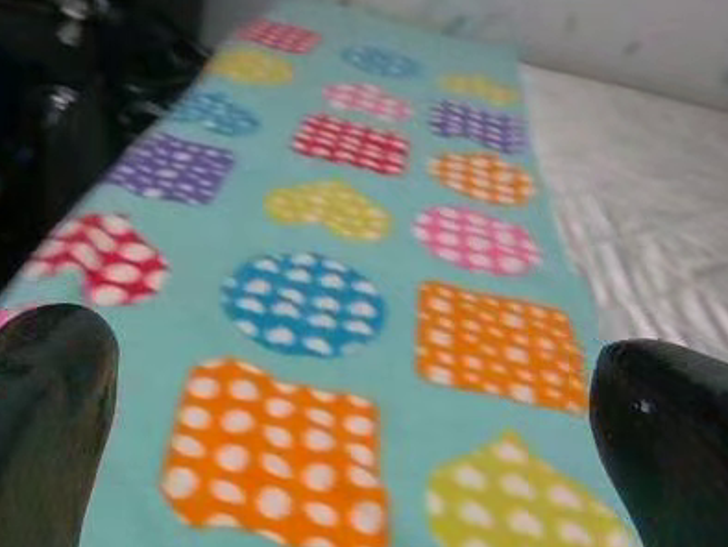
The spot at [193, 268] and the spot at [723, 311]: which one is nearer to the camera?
the spot at [193, 268]
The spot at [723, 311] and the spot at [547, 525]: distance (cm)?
39.4 cm
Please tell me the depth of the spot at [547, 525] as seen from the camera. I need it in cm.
44.7 cm
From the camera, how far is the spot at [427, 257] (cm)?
68.9 cm
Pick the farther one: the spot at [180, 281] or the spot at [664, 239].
the spot at [664, 239]
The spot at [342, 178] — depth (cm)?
79.0 cm
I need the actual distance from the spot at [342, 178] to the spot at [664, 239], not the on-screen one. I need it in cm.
36.5 cm
